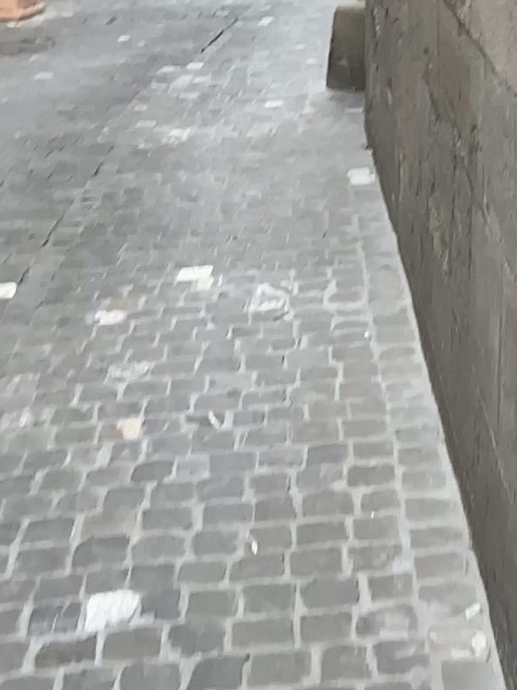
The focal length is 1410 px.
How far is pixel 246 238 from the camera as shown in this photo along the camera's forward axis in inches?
195

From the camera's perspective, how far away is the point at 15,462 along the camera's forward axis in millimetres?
3408

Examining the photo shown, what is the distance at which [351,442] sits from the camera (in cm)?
334

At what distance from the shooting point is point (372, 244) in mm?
4799

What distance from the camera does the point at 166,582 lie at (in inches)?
112

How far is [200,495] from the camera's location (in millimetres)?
3167
